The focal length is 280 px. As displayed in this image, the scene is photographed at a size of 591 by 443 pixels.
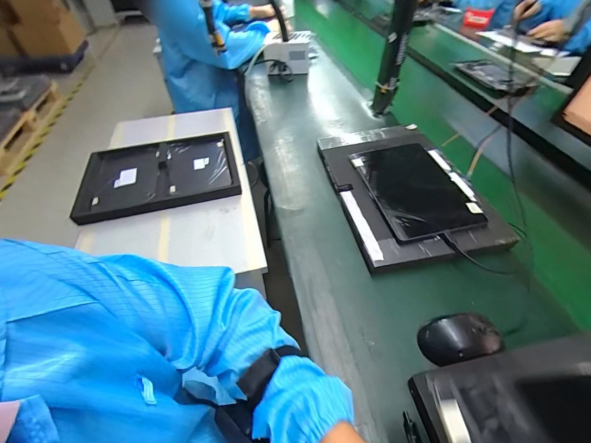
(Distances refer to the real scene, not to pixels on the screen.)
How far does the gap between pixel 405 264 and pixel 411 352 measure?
13.4 cm

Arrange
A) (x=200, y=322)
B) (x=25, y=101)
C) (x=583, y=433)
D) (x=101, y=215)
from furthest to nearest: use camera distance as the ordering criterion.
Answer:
1. (x=25, y=101)
2. (x=101, y=215)
3. (x=583, y=433)
4. (x=200, y=322)

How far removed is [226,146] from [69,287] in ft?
2.480

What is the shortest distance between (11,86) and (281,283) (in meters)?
2.397

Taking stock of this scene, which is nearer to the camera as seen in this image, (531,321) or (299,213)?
(531,321)

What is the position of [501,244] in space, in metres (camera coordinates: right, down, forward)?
(0.342, 0.039, 0.473)

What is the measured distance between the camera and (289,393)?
26.5 centimetres

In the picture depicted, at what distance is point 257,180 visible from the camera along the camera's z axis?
1721 mm

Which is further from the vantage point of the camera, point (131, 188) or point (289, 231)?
point (131, 188)

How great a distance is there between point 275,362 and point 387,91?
0.725 m

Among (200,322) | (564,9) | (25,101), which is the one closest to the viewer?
(200,322)

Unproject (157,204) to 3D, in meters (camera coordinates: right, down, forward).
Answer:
(-0.358, -0.045, 0.737)

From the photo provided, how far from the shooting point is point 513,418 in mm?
546

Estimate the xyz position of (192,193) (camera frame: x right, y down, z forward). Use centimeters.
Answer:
(-27.2, -7.3, 75.1)

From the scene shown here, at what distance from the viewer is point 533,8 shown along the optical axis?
116.4 cm

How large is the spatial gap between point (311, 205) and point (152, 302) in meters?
0.374

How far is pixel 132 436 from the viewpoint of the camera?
23.3 centimetres

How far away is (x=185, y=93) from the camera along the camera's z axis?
120.1cm

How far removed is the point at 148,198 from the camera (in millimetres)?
747

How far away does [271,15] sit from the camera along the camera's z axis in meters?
1.156

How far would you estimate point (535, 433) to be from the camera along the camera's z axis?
517 millimetres

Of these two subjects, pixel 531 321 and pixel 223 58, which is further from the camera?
pixel 223 58

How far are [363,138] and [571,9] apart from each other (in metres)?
1.201
